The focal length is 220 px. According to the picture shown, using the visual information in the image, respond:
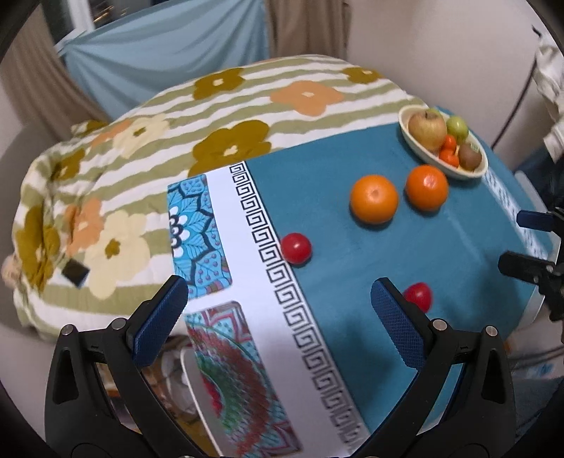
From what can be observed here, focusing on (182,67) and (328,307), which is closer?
(328,307)

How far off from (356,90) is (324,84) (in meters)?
0.143

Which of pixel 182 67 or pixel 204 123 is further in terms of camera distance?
pixel 182 67

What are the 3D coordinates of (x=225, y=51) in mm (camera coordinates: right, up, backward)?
(-366, 1091, -1102)

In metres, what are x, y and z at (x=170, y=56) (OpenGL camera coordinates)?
(-0.696, 1.009, -0.958)

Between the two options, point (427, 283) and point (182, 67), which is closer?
point (427, 283)

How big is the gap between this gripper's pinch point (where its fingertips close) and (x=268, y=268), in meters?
0.102

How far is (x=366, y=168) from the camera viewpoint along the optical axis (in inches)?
11.83

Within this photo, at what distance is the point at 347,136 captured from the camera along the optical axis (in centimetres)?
34.6

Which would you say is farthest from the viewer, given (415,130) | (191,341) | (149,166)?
(149,166)

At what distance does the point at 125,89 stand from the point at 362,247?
5.173 ft

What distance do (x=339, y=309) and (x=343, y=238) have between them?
0.082 meters

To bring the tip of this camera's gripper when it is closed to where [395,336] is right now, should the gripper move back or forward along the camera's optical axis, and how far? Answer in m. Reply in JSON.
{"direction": "back", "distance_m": 0.056}

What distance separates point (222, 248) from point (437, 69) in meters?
1.181

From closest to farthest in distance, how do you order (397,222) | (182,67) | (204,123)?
1. (397,222)
2. (204,123)
3. (182,67)

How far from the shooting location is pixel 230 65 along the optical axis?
1.200m

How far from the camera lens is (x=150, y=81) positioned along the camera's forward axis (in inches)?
40.25

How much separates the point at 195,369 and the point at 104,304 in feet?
1.381

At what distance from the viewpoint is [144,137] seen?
27.84 inches

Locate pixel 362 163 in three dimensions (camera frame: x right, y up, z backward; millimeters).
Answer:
(125, 80, -307)

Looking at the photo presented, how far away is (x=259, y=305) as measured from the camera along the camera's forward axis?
207mm

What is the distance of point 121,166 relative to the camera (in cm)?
64.6

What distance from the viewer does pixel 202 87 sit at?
882 mm

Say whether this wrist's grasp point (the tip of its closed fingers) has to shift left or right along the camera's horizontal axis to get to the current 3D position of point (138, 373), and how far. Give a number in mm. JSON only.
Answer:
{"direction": "left", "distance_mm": 41}

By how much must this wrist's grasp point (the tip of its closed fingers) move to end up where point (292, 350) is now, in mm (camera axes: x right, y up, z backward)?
(12, -95, -50)

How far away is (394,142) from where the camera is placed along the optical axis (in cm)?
33.0

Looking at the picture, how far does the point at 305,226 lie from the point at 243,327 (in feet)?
0.442
